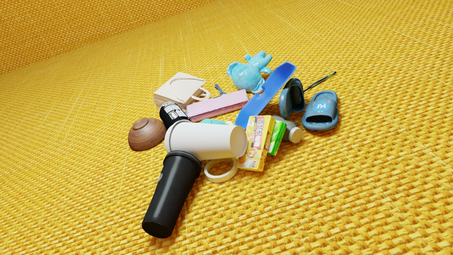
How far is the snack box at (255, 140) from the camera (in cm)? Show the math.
Opposite edges: (263, 115), (249, 170)
True size parallel to the image plane ≈ 15.3 cm
Size in the image = √((263 − 249)² + (170 − 115)²) = 57 px
Focal length ≈ 320 px
Distance = focal length × true size / size in the image = 320 × 15.3 / 57 = 85.9 cm
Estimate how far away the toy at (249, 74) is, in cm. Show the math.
Opposite edges: (226, 71), (271, 71)
True size parallel to the image plane ≈ 17.6 cm
Size in the image = 271 − 226 = 45 px
Distance = focal length × true size / size in the image = 320 × 17.6 / 45 = 125.2 cm
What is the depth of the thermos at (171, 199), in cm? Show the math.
Opposite edges: (188, 152), (151, 235)
True size parallel to the image plane ≈ 22.8 cm
Size in the image = √((188 − 151)² + (235 − 152)²) = 91 px
Distance = focal length × true size / size in the image = 320 × 22.8 / 91 = 80.2 cm
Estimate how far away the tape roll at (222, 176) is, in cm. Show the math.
Opposite edges: (204, 169), (237, 169)
True size parallel to the image plane ≈ 9.4 cm
Size in the image = 237 − 204 = 33 px
Distance = focal length × true size / size in the image = 320 × 9.4 / 33 = 91.2 cm
